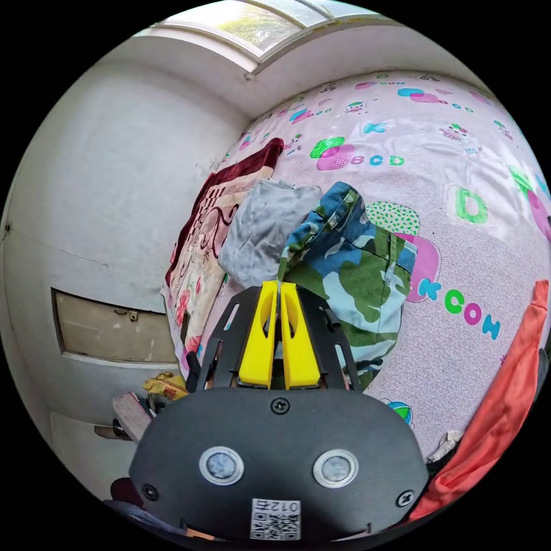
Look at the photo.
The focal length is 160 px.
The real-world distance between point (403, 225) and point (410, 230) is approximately 2.4 cm.
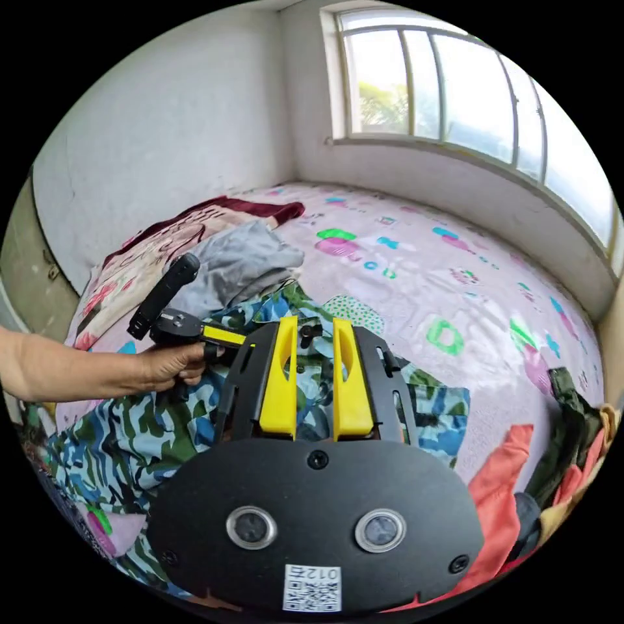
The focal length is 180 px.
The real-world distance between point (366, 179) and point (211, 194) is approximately 165.8 cm.
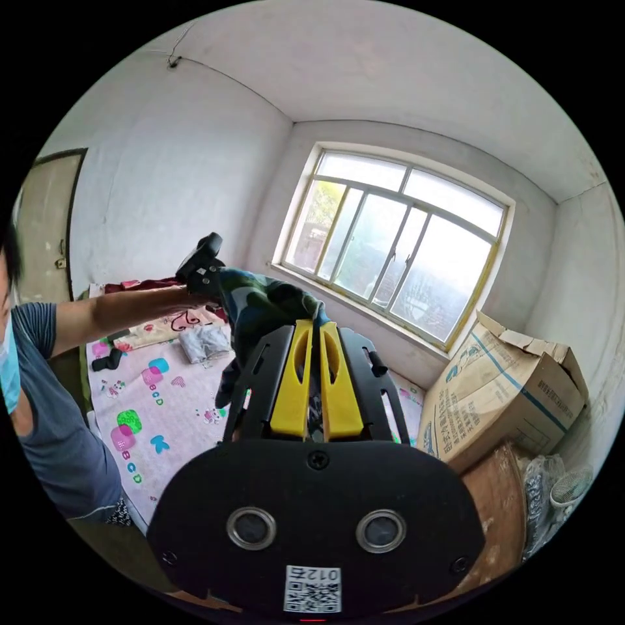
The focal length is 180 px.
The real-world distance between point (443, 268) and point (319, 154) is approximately 278.0 cm.
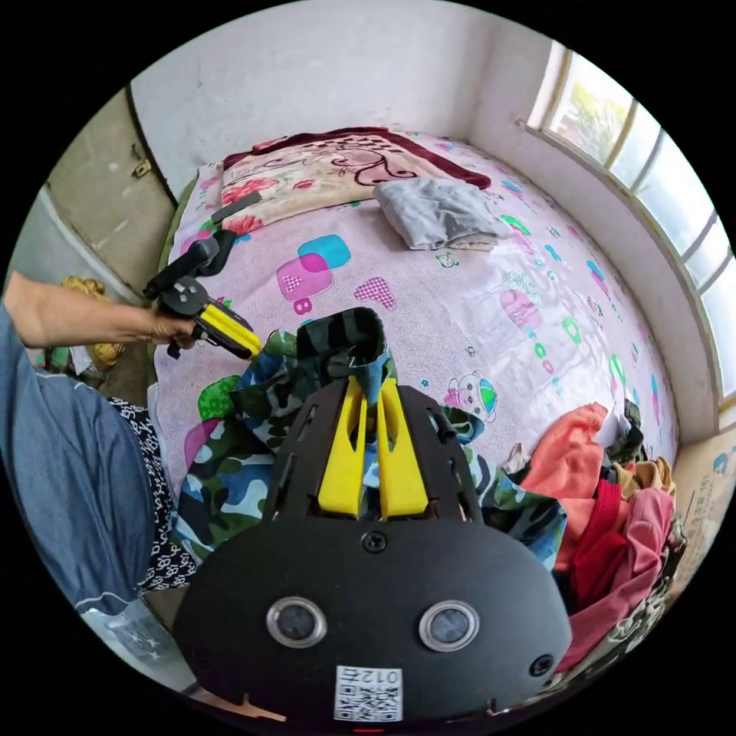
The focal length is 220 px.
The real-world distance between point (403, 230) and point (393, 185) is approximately 23.3 cm.
